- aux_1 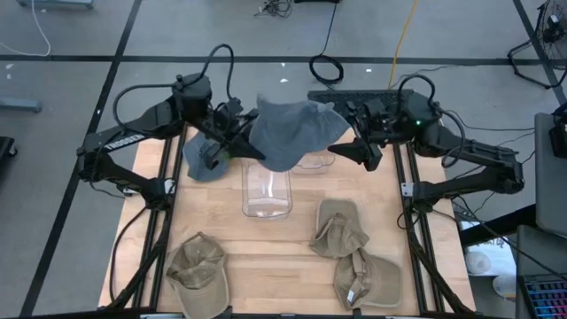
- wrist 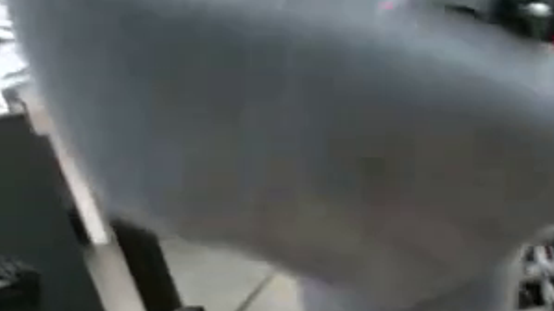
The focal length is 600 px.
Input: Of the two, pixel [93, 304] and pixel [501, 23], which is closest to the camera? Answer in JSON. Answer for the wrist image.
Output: {"estimate": "pixel [501, 23]"}
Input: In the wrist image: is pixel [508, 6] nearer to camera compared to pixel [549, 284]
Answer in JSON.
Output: {"estimate": true}
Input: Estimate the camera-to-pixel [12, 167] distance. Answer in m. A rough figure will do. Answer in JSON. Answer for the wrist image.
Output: {"estimate_m": 3.1}
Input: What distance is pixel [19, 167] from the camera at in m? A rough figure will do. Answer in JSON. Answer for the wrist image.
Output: {"estimate_m": 3.1}
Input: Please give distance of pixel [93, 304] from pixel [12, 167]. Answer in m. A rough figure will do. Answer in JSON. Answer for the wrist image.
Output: {"estimate_m": 0.8}
